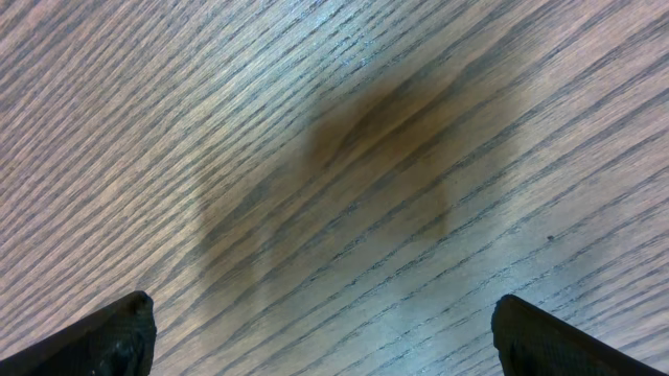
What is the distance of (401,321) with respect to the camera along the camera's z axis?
13.0 centimetres

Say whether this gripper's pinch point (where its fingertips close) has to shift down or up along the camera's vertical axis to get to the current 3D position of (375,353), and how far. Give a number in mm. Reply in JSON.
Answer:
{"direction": "down", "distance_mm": 32}

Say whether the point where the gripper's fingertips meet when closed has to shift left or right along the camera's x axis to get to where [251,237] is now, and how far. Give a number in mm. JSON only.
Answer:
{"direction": "left", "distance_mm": 30}

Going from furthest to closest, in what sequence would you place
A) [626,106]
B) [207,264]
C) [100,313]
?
[207,264]
[626,106]
[100,313]

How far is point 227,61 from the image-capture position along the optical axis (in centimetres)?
11.3

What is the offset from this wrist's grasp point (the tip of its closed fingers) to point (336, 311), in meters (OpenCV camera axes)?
(0.002, 0.014, 0.038)

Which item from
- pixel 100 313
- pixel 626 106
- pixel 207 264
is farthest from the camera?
pixel 207 264

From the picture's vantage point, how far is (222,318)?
0.458 ft

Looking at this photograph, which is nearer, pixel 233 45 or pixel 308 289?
pixel 233 45

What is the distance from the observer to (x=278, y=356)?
0.141m

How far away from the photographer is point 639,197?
108 millimetres

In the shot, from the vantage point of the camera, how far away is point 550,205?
0.368 ft

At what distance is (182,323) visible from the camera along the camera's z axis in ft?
0.468

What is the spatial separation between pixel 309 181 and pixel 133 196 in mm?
70

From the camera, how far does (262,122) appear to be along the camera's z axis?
0.117 metres

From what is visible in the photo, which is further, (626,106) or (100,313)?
(626,106)

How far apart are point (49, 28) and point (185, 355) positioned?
0.449ft

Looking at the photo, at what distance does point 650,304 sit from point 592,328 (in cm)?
2.0

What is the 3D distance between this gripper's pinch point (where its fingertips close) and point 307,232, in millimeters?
36

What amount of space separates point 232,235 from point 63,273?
0.081m

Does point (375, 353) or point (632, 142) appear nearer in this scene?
point (632, 142)

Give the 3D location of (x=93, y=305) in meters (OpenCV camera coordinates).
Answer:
(-0.104, 0.052, 0.146)

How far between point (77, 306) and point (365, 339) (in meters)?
0.126

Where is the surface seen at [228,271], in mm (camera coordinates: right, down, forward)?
(-41, 33, 133)

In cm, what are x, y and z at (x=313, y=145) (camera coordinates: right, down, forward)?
(-0.6, -1.4, 11.7)

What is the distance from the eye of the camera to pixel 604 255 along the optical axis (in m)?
0.114

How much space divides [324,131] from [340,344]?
3.35 inches
